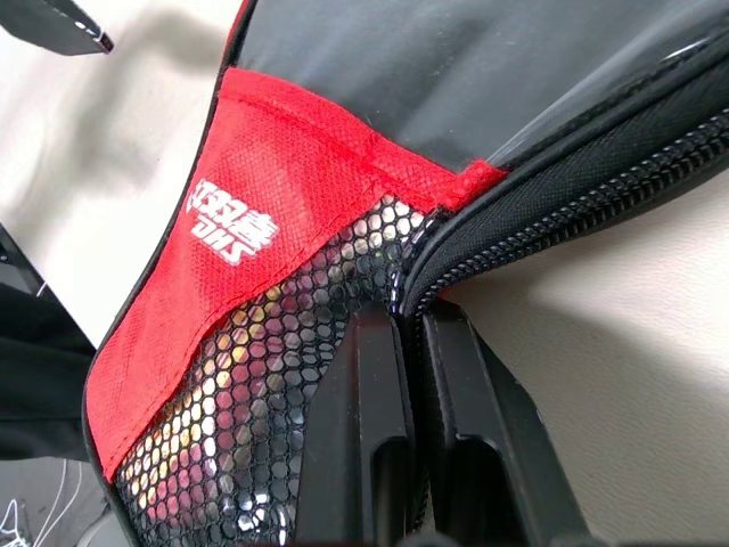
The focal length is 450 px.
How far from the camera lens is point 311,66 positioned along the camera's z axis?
0.419ft

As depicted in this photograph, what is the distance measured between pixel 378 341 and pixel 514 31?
0.241ft

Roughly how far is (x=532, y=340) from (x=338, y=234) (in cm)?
4.7

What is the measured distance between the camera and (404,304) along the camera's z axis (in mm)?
87

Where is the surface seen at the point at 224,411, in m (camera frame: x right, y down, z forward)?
(-0.030, 0.031, 0.100)

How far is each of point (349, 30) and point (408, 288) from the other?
0.078m

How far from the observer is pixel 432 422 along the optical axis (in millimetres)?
67

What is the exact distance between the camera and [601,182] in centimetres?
6.6

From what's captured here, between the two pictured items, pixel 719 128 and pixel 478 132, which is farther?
pixel 478 132

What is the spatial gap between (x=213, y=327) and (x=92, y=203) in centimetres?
15.3

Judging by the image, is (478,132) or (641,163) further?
(478,132)

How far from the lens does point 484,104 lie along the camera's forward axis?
0.100 metres

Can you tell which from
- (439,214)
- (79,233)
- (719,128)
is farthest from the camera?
(79,233)

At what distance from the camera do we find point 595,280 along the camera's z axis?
0.091 meters

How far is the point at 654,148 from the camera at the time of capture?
0.062m

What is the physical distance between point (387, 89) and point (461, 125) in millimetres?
23

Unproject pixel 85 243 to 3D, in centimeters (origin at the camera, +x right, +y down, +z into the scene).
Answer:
(-12.9, -1.4, 21.1)

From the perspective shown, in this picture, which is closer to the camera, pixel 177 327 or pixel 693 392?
pixel 693 392

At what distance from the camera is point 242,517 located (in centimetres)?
9.1

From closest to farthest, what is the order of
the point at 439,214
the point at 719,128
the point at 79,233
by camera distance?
the point at 719,128 → the point at 439,214 → the point at 79,233

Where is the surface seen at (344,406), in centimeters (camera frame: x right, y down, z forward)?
(-0.2, 1.9, 6.5)

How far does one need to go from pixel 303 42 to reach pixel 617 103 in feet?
0.313

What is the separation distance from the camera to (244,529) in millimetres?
91
